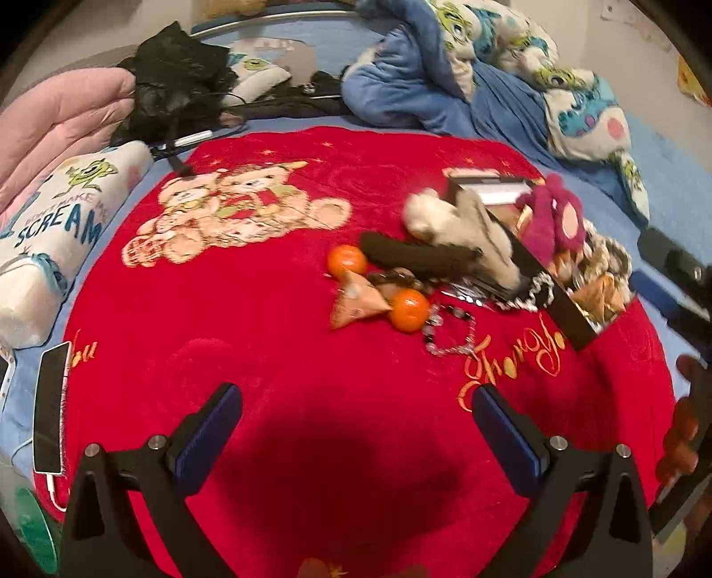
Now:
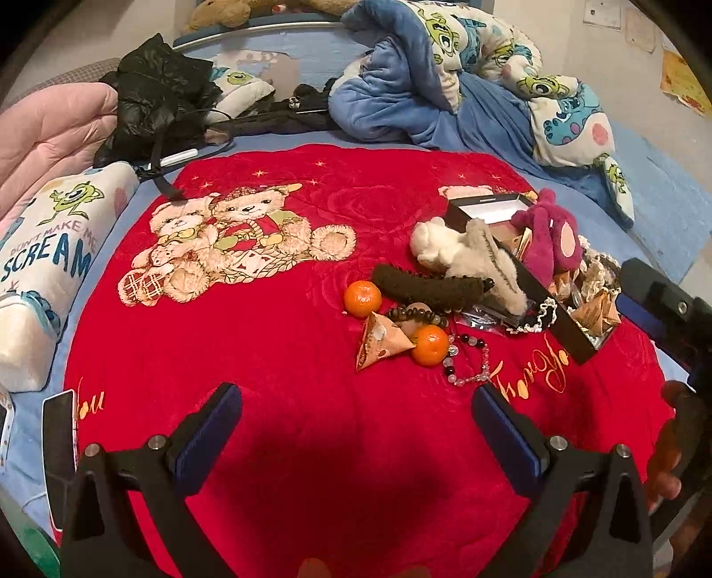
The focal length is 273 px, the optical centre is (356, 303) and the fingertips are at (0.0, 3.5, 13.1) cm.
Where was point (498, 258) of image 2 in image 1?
[491, 230]
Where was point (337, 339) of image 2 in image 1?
[316, 300]
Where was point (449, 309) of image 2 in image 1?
[435, 277]
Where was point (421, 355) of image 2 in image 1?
[398, 319]
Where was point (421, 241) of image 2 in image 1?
[412, 211]
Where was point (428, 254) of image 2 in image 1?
[419, 224]
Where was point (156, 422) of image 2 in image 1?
[140, 372]
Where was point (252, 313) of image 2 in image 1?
[240, 273]
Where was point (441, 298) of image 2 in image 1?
[427, 265]
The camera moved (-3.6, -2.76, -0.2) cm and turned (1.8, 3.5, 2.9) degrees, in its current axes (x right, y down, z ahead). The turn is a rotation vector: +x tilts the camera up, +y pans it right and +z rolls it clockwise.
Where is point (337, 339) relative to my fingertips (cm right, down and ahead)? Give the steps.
Match in image 1: (316, 300)
Lens distortion: small
Without the rotation = (316, 300) rotated by (-1.8, -3.5, -2.9) degrees = (299, 311)
Parallax in x = 299 - 337 = -38 px
Pixels from centre = 299 - 356 = -57 px
Depth = (focal length * move right - pixels from centre * move ahead) / parallax = (273 * (-3.6) - (-57) * (-0.2)) / (-38) = (-982.8 - 11.4) / (-38) = -994.2 / (-38) = 26.2 cm
Right of the camera = (x - centre x) * depth / focal length = (337 - 356) * 26.2 / 273 = -1.8 cm
Down from the camera = (y - centre y) * depth / focal length = (339 - 303) * 26.2 / 273 = 3.5 cm
From the fingertips = (right, down, depth) - fingertips = (-1.8, 3.5, 26.2) - (0.0, 3.5, 13.1) = (-1.8, 0.0, 13.1) cm
Between the fingers? no
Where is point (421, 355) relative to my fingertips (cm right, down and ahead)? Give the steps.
Match in image 1: (398, 319)
Lens distortion: small
Without the rotation = (398, 319) rotated by (-1.8, -3.5, -2.9) degrees = (382, 326)
Parallax in x = 382 - 421 = -39 px
Pixels from centre = 382 - 356 = 26 px
Depth = (focal length * move right - pixels from centre * move ahead) / parallax = (273 * (-3.6) - 26 * (-0.2)) / (-39) = (-982.8 - (-5.2)) / (-39) = -977.6 / (-39) = 25.1 cm
Right of the camera: about 6.2 cm
Down from the camera: about 4.9 cm
From the fingertips = (right, down, depth) - fingertips = (6.2, 4.9, 25.1) - (0.0, 3.5, 13.1) = (6.2, 1.4, 12.0) cm
Between the fingers? no
